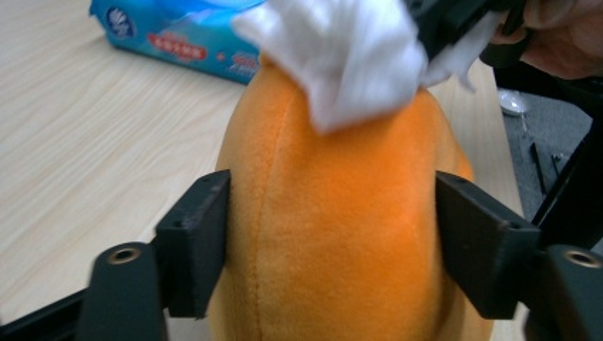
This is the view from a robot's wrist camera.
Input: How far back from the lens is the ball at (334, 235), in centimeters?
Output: Around 7.2cm.
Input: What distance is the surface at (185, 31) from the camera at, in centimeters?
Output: The surface at (185, 31) sits about 26.4cm away.
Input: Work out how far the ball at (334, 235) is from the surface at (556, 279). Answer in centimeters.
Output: Roughly 4.3cm in a straight line.
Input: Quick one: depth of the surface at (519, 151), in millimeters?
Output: 1262mm, roughly.
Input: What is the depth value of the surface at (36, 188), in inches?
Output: Close to 7.7in.
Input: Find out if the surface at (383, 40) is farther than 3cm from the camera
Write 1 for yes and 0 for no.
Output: 1
